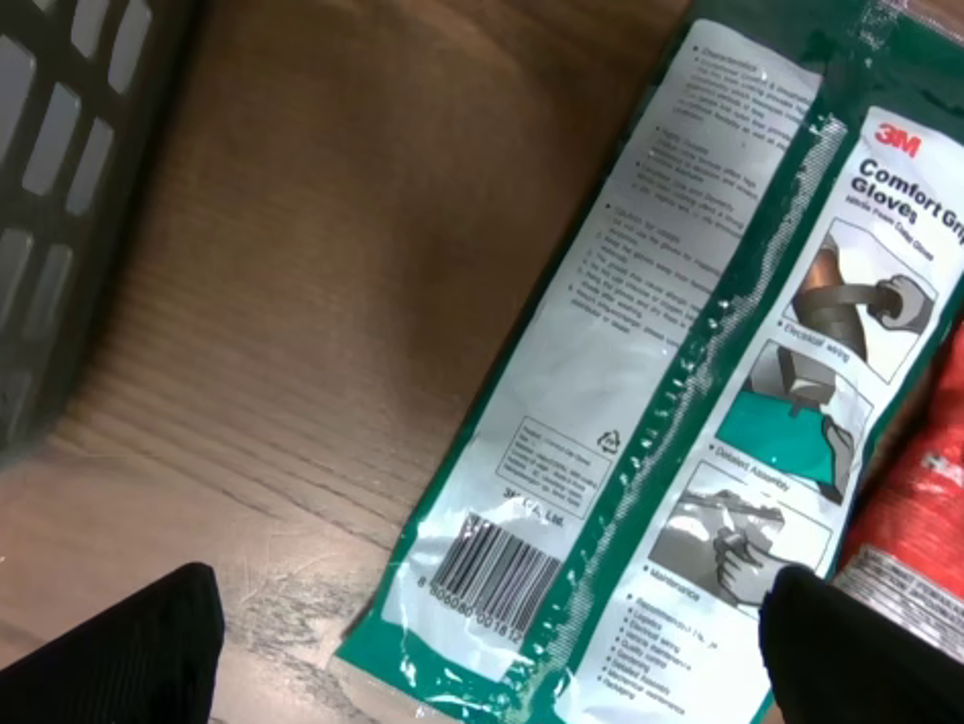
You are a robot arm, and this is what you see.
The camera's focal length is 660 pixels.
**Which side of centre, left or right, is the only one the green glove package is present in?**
Right

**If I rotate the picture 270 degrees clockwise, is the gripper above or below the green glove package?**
Below

